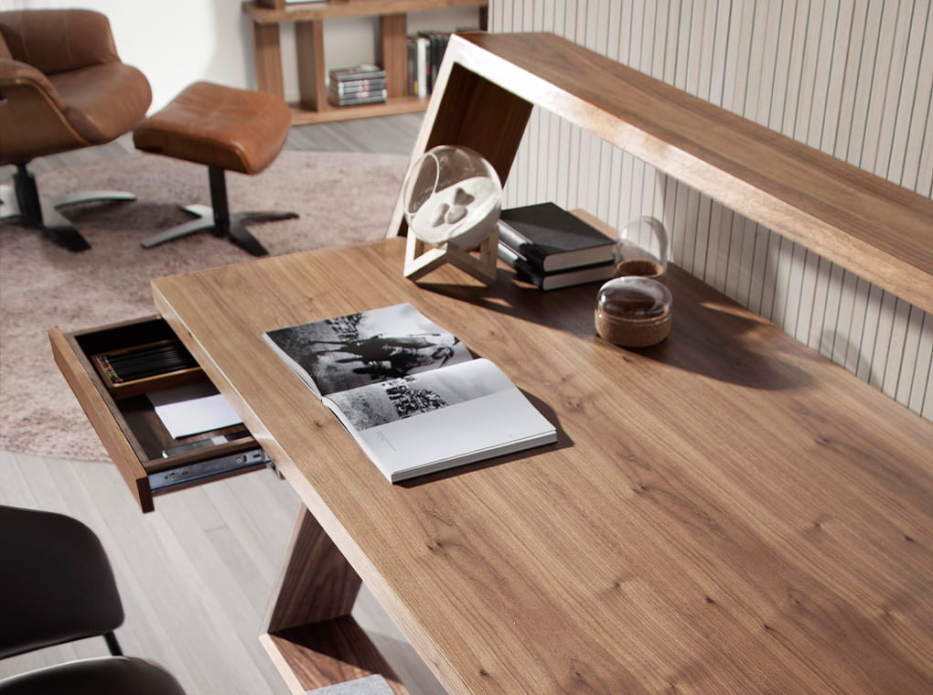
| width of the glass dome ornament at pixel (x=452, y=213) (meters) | 0.18 |
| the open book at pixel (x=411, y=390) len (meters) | 0.50 |
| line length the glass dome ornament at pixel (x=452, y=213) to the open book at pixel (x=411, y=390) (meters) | 0.53 |
